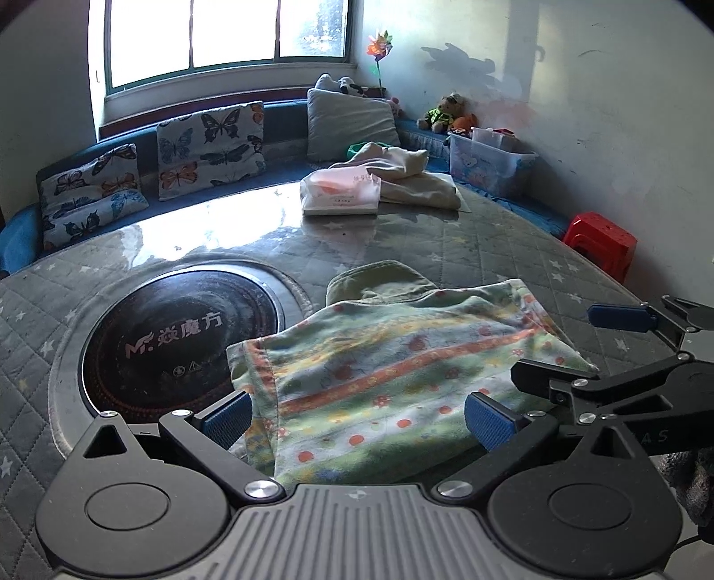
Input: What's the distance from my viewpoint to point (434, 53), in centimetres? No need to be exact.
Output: approx. 164 centimetres
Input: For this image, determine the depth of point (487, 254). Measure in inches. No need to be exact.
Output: approx. 18 inches
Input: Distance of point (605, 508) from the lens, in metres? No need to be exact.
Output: approx. 0.04 metres
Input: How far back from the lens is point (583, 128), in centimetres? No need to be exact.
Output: approx. 113 centimetres
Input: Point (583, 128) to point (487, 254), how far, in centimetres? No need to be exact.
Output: approx. 139 centimetres
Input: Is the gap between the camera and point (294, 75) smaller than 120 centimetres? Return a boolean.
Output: false
